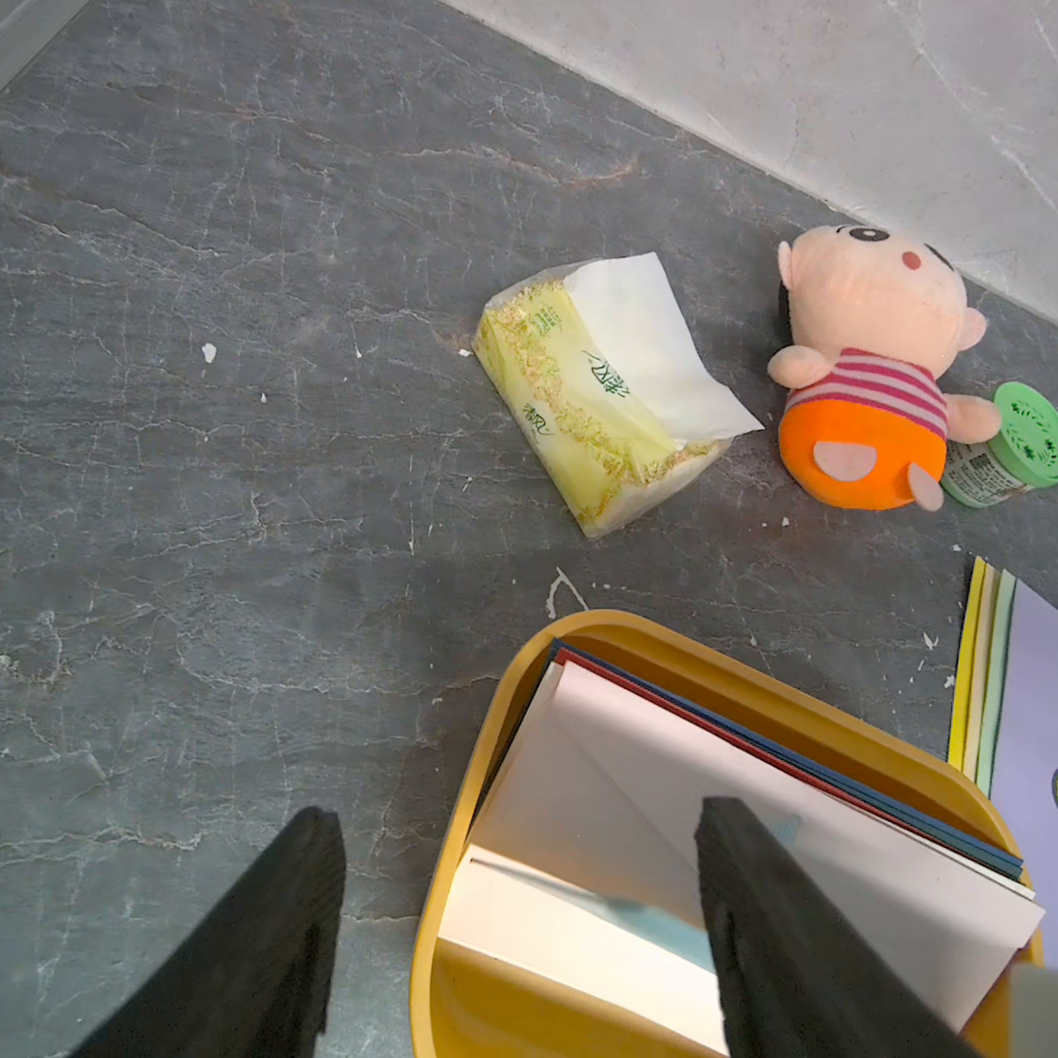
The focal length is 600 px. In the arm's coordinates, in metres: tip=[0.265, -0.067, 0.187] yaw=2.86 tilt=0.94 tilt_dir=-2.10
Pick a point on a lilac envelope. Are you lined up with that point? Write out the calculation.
Lilac envelope: at (1053, 716)
Where the gripper would land if lowered straight down: (388, 818)
Offset right in the image ≈ 0.399 m
Offset up in the image ≈ 0.048 m
Image right, in the arm's axes = (cos(yaw), sin(yaw)) = (cos(2.86), sin(2.86)) = (-0.961, 0.278)
Image up, in the arm's axes = (-sin(yaw), cos(yaw)) = (-0.278, -0.961)
Move = offset right × image right + offset up × image up = 0.399 × (-0.961, 0.278) + 0.048 × (-0.278, -0.961) = (-0.397, 0.065) m
Target = tip + move = (0.265, -0.067) + (-0.397, 0.065) = (-0.132, -0.002) m
Distance to move = √((-0.397)² + 0.065²) = 0.402 m
Lined up (within 0.02 m)? 0.402 ≥ 0.02, so no
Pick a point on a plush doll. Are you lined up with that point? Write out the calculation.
Plush doll: at (861, 364)
Where the gripper would land if lowered straight down: (388, 818)
Offset right in the image ≈ 0.239 m
Offset up in the image ≈ 0.217 m
Image right, in the arm's axes = (cos(yaw), sin(yaw)) = (cos(2.86), sin(2.86)) = (-0.961, 0.278)
Image up, in the arm's axes = (-sin(yaw), cos(yaw)) = (-0.278, -0.961)
Move = offset right × image right + offset up × image up = 0.239 × (-0.961, 0.278) + 0.217 × (-0.278, -0.961) = (-0.290, -0.142) m
Target = tip + move = (0.265, -0.067) + (-0.290, -0.142) = (-0.025, -0.209) m
Distance to move = √((-0.290)² + (-0.142)²) = 0.323 m
Lined up (within 0.02 m)? 0.323 ≥ 0.02, so no
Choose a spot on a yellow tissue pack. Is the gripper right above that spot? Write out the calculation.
Yellow tissue pack: at (601, 392)
Where the gripper would land if lowered straight down: (388, 818)
Offset right in the image ≈ 0.083 m
Offset up in the image ≈ 0.180 m
Image right, in the arm's axes = (cos(yaw), sin(yaw)) = (cos(2.86), sin(2.86)) = (-0.961, 0.278)
Image up, in the arm's axes = (-sin(yaw), cos(yaw)) = (-0.278, -0.961)
Move = offset right × image right + offset up × image up = 0.083 × (-0.961, 0.278) + 0.180 × (-0.278, -0.961) = (-0.130, -0.150) m
Target = tip + move = (0.265, -0.067) + (-0.130, -0.150) = (0.135, -0.217) m
Distance to move = √((-0.130)² + (-0.150)²) = 0.198 m
Lined up (within 0.02 m)? 0.198 ≥ 0.02, so no
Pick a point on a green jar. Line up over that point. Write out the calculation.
Green jar: at (1018, 448)
Where the gripper would land if lowered straight down: (388, 818)
Offset right in the image ≈ 0.370 m
Offset up in the image ≈ 0.194 m
Image right, in the arm's axes = (cos(yaw), sin(yaw)) = (cos(2.86), sin(2.86)) = (-0.961, 0.278)
Image up, in the arm's axes = (-sin(yaw), cos(yaw)) = (-0.278, -0.961)
Move = offset right × image right + offset up × image up = 0.370 × (-0.961, 0.278) + 0.194 × (-0.278, -0.961) = (-0.410, -0.084) m
Target = tip + move = (0.265, -0.067) + (-0.410, -0.084) = (-0.145, -0.151) m
Distance to move = √((-0.410)² + (-0.084)²) = 0.419 m
Lined up already (within 0.02 m)? 0.419 ≥ 0.02, so no
